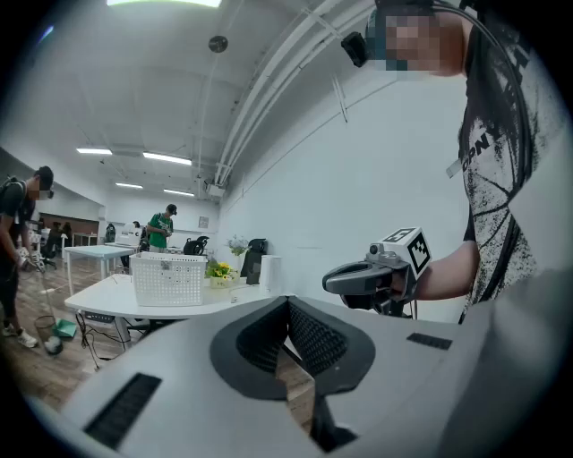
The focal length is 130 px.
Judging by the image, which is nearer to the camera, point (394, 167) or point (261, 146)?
point (394, 167)

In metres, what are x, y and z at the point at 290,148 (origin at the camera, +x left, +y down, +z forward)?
(-0.051, -0.974, 1.476)

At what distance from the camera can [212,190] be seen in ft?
14.404

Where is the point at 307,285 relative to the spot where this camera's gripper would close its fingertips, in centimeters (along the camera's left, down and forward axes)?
(-17.0, 41.6, 97.0)

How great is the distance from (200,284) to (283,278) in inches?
36.84

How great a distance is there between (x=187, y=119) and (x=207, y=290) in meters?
3.608

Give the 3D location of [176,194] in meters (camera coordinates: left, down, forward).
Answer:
(4.730, -1.540, 4.818)

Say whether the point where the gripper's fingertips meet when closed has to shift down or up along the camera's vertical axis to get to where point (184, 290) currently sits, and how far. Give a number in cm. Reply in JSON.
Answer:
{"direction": "down", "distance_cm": 21.9}

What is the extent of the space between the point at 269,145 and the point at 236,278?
205.9 cm

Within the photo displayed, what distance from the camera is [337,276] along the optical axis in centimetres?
18.6

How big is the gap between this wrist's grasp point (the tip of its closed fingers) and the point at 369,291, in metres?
0.133

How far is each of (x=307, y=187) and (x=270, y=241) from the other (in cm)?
81.1

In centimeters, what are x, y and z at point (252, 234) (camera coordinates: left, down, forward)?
(54.9, 7.9, 218.7)

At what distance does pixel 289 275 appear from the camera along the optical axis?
4.234 ft

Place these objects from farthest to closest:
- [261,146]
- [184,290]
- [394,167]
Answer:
[261,146] → [394,167] → [184,290]

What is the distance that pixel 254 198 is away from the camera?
2280mm

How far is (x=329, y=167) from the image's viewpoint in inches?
38.50

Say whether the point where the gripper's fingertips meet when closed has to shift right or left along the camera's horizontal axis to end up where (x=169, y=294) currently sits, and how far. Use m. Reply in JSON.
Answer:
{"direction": "left", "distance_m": 0.523}

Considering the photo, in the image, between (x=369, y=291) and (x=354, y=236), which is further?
(x=354, y=236)

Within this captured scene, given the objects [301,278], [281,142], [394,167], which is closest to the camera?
[394,167]

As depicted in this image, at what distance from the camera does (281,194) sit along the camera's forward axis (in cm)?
155.8

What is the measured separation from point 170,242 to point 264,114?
594.8 centimetres

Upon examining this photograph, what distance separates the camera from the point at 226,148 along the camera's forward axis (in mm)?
2179

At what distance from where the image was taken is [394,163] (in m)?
0.584

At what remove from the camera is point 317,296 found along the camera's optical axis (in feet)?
3.211

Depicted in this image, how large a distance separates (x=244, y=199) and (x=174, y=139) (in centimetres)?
274.2

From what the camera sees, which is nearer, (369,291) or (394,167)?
(369,291)
